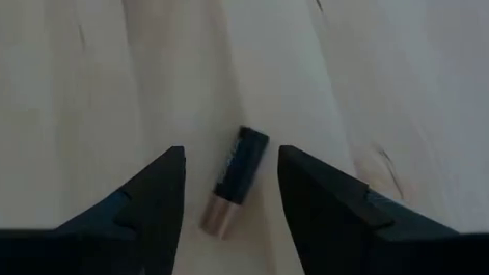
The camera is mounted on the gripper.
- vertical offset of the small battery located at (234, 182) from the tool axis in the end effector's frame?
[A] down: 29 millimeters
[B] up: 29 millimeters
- A
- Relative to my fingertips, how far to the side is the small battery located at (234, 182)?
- Right: 5 millimeters.
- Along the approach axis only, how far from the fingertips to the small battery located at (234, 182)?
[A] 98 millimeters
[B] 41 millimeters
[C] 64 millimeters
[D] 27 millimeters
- D
